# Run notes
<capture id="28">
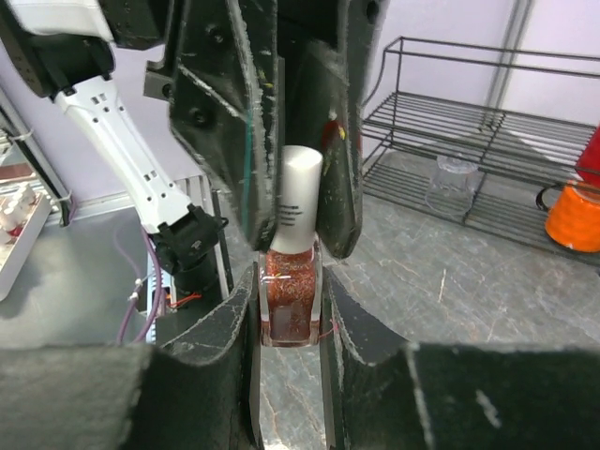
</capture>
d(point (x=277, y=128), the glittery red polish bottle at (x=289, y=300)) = 5.1 centimetres
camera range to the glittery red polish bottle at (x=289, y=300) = 11.1 centimetres
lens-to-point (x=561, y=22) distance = 70.6 centimetres
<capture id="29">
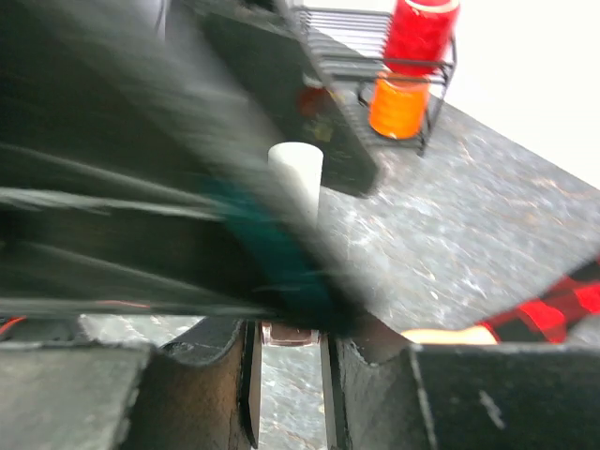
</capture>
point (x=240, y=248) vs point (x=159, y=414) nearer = Point (x=159, y=414)
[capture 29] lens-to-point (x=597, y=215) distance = 55.1 centimetres
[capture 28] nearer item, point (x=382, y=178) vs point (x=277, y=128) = Point (x=277, y=128)
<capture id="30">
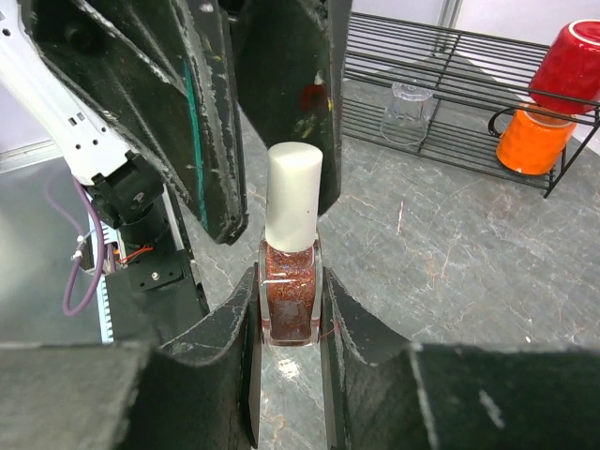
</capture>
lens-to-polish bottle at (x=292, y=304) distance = 11.3 centimetres
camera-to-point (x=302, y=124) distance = 12.1 centimetres
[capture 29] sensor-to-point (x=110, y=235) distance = 6.6 centimetres
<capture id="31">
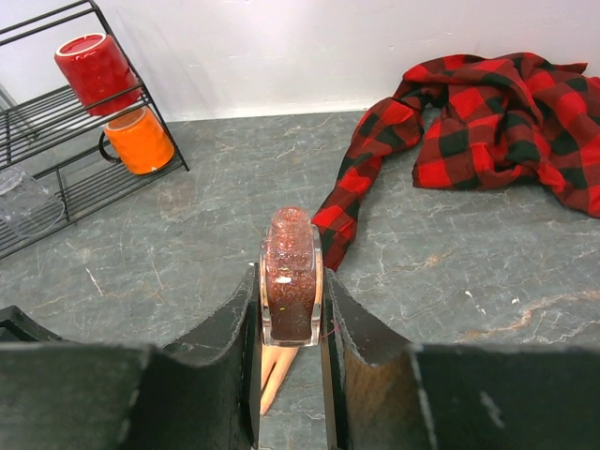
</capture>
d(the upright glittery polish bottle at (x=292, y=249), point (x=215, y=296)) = 37.4 centimetres
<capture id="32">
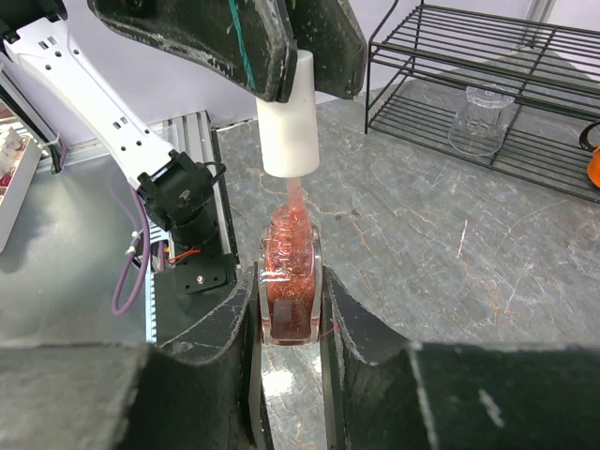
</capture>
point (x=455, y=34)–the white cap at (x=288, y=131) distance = 79.7 centimetres
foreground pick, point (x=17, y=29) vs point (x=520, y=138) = Point (x=17, y=29)
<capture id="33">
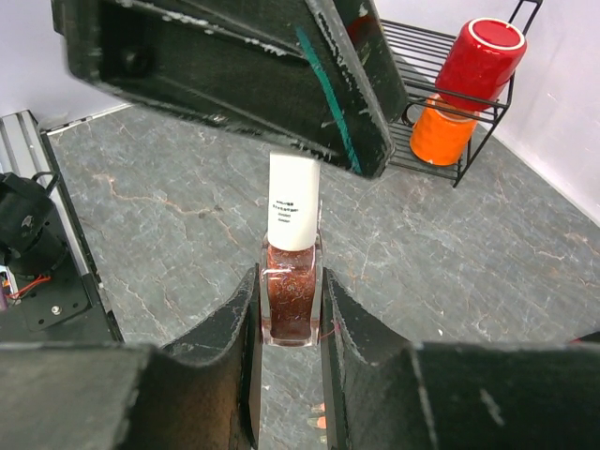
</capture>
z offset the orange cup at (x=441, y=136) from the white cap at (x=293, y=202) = 45.7 centimetres
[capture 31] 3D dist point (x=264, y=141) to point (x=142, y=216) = 24.5 centimetres
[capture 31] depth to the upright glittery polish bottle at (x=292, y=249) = 11.2 centimetres
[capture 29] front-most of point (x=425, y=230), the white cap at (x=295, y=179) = The white cap at (x=295, y=179)
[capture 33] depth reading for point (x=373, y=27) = 13.4 centimetres
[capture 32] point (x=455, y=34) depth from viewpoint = 72.8 centimetres
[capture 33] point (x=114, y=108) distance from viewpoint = 65.6 centimetres
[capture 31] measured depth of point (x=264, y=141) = 66.2 centimetres
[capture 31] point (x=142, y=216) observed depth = 58.6 centimetres
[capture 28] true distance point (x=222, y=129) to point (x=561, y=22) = 87.0 centimetres
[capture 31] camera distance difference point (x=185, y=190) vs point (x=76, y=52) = 12.6 centimetres
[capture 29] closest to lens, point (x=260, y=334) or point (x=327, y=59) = Point (x=260, y=334)
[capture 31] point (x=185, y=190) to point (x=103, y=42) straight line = 23.6 centimetres
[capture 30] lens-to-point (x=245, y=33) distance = 13.0 centimetres
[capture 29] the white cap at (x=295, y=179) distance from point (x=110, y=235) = 5.0 centimetres
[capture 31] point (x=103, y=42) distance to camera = 48.7 centimetres
